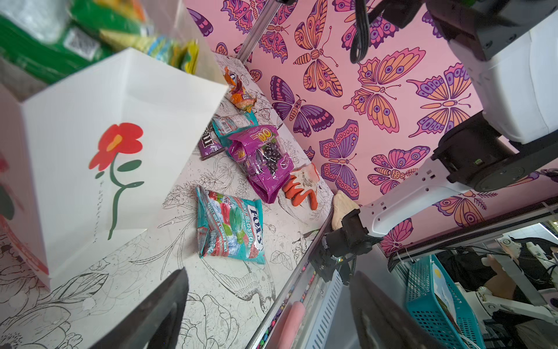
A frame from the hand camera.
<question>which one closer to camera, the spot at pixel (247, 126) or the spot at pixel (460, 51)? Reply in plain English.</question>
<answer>Between the spot at pixel (247, 126) and the spot at pixel (460, 51), the one that comes first in depth is the spot at pixel (460, 51).</answer>
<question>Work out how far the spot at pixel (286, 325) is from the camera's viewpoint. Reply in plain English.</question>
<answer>The spot at pixel (286, 325) lies at roughly 34.7 cm from the camera.</answer>
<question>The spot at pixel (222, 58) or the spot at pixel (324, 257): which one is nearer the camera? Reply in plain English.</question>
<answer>Out of the spot at pixel (222, 58) and the spot at pixel (324, 257), closest to the camera is the spot at pixel (324, 257).</answer>
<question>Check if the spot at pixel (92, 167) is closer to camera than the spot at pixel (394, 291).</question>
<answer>yes</answer>
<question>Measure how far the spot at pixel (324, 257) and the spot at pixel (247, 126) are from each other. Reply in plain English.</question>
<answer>Measured point to point, the spot at pixel (324, 257) and the spot at pixel (247, 126) are 39.3 cm apart.</answer>
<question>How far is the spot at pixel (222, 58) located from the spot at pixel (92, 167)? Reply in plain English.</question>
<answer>The Euclidean distance from the spot at pixel (222, 58) to the spot at pixel (92, 167) measures 74.8 cm.</answer>
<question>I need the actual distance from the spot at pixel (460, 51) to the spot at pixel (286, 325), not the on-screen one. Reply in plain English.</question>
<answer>The actual distance between the spot at pixel (460, 51) and the spot at pixel (286, 325) is close to 43.0 cm.</answer>
